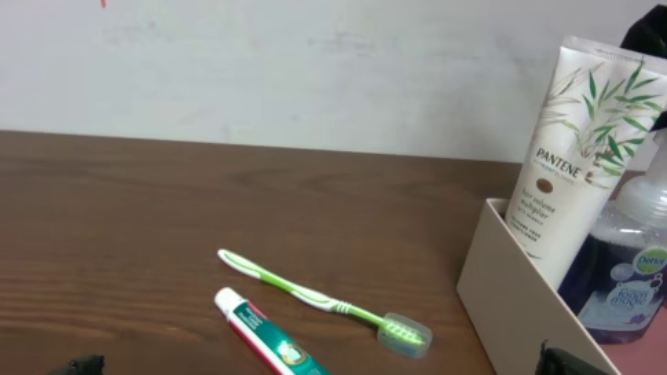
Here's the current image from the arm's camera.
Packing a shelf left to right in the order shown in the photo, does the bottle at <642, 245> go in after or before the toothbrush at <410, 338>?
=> after
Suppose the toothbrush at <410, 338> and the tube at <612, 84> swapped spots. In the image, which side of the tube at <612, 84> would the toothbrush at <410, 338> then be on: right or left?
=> right
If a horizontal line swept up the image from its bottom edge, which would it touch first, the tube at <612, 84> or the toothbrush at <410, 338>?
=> the toothbrush
